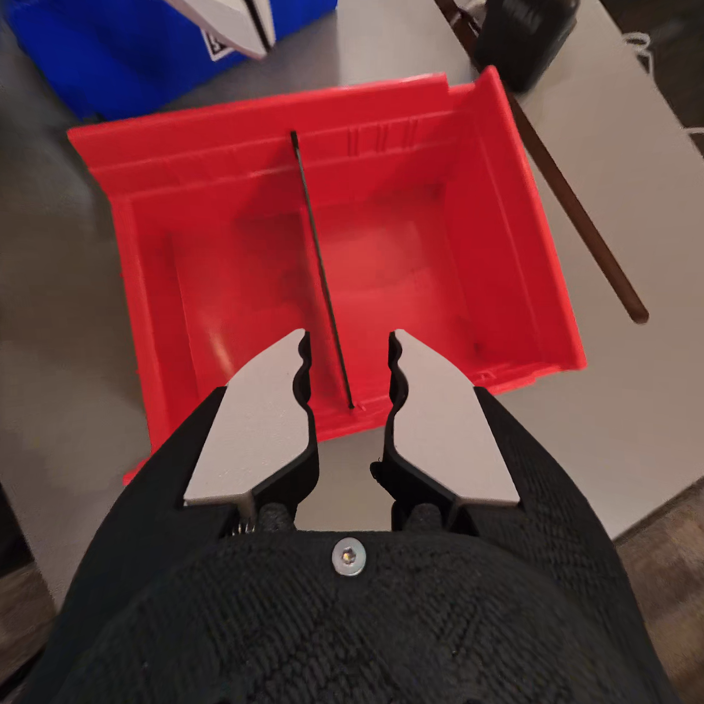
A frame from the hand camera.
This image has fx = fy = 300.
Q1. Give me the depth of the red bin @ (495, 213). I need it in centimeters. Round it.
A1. 23

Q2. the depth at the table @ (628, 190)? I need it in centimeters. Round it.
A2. 32

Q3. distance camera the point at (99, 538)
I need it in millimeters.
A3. 56

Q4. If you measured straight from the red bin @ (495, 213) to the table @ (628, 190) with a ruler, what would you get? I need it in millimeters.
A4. 215

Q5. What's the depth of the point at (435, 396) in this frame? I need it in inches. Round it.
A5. 4

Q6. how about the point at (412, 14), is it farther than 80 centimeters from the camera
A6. No.

